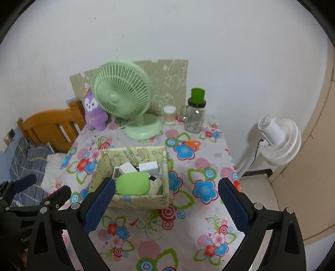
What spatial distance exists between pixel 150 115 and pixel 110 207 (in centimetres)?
44.5

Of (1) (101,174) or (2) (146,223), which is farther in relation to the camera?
(1) (101,174)

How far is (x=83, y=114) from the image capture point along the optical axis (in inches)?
24.15

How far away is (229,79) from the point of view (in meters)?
0.520

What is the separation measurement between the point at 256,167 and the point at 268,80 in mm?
921

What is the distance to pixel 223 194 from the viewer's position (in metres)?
0.093

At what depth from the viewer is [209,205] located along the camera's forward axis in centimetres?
31.6

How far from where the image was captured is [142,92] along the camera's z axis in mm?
360

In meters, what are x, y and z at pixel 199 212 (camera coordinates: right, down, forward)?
(0.090, 0.214, 0.302)

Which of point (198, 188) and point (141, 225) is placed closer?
point (141, 225)

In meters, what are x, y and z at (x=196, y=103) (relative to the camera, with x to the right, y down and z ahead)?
(0.108, -0.120, 0.463)

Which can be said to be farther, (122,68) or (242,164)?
(242,164)

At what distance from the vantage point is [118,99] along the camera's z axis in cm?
36.1

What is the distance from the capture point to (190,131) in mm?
542

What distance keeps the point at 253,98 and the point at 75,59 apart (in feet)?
3.047

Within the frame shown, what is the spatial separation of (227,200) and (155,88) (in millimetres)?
562

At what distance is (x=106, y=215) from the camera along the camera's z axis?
0.959 ft
